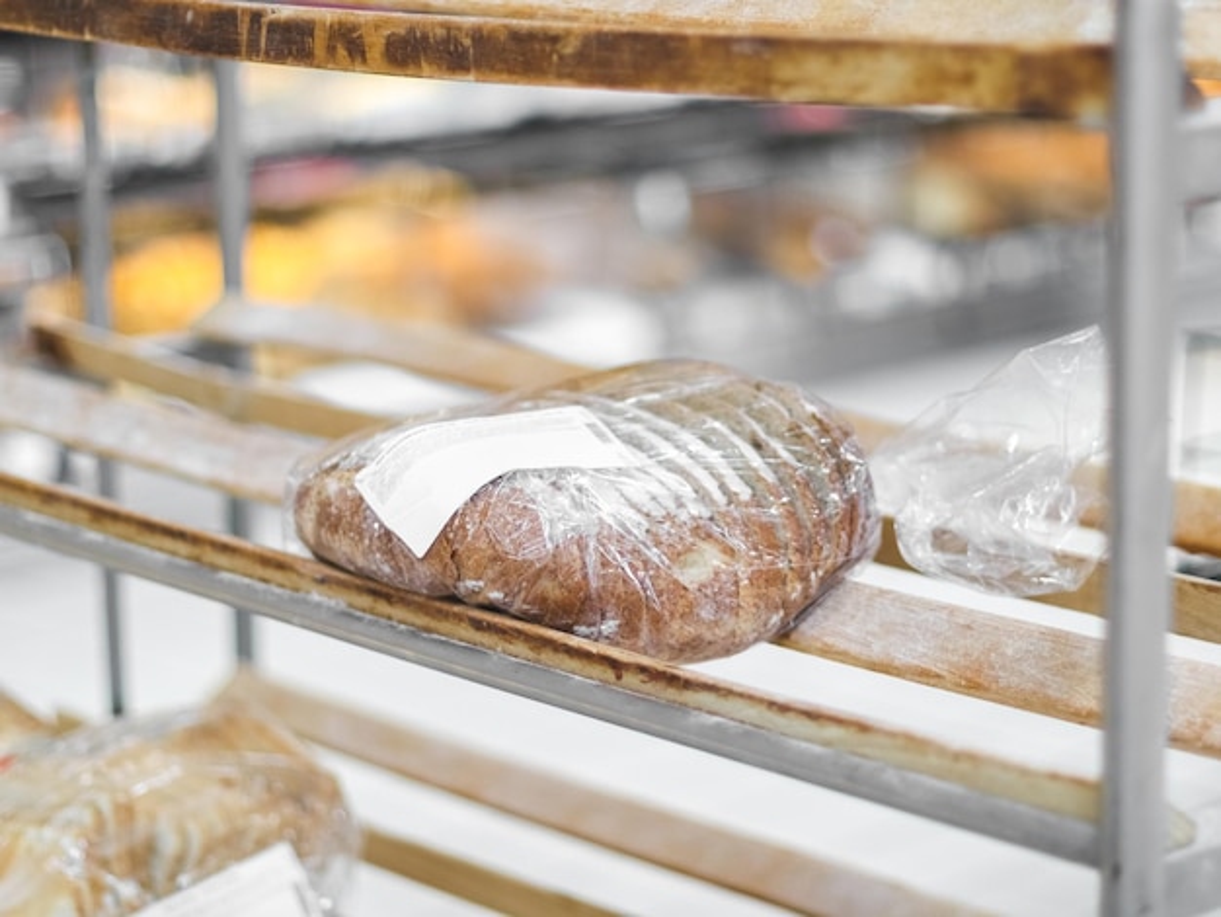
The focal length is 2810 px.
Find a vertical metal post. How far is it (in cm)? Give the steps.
Location: (100, 317)
Opposite edges: (88, 47), (118, 715)
Size in pixels = sqrt((118 - 88)**2 + (715 - 47)**2) = 669 px
Real size ~ 43.6 cm
Depth = focal length * real size / size in pixels = 2810 * 43.6 / 669 = 183.1 cm
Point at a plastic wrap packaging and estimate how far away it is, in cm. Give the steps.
Location: (605, 508)
Opposite edges: (289, 502), (874, 508)
Size in pixels = sqrt((874 - 289)**2 + (508 - 502)**2) = 585 px
Real size ~ 28.3 cm
Depth = focal length * real size / size in pixels = 2810 * 28.3 / 585 = 135.9 cm
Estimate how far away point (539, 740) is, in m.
2.45
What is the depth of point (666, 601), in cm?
133.8
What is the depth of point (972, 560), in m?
1.40
